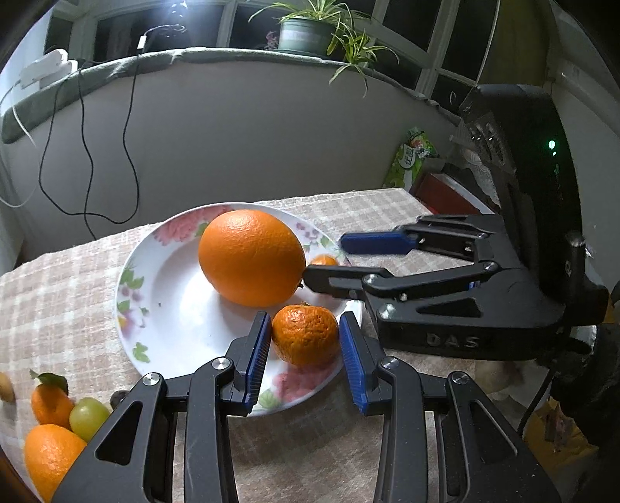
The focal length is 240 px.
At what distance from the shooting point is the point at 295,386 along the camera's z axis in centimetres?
11.9

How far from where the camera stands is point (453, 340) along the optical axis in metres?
0.069

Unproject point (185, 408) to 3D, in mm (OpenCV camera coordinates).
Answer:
(-42, 53, 63)

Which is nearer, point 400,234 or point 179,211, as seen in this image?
point 400,234

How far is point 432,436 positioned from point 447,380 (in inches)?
4.58

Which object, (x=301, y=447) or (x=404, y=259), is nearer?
(x=301, y=447)

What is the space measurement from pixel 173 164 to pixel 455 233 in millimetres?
514

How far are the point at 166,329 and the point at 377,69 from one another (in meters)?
1.806

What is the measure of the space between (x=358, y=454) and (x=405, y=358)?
0.292 feet

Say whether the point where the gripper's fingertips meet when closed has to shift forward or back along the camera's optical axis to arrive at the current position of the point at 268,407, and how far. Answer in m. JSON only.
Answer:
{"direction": "back", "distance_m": 0.027}

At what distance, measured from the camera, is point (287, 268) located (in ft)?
0.478

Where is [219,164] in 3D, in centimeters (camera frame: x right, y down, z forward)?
(-19.7, -21.2, 48.8)

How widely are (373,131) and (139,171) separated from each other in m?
0.647

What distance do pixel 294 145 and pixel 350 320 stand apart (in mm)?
545

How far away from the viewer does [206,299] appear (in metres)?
0.170

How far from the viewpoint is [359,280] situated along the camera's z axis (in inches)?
4.89

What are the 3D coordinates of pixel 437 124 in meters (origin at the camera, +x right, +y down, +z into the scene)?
(0.527, -0.536, 0.740)

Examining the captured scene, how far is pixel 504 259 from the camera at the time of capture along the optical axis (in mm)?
81

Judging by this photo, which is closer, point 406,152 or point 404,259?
point 404,259

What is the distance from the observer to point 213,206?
0.668 feet

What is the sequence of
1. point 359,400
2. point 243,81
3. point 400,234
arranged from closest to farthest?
point 359,400 < point 400,234 < point 243,81

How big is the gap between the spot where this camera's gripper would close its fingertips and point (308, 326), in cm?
1.7

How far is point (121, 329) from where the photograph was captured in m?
0.109

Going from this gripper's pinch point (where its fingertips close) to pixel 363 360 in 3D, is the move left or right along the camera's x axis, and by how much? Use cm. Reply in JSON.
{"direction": "right", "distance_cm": 2.2}

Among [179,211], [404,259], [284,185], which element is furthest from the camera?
[284,185]

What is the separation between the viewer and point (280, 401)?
0.108 metres

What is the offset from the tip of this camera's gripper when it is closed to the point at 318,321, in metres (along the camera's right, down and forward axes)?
(0.007, -0.003, -0.016)
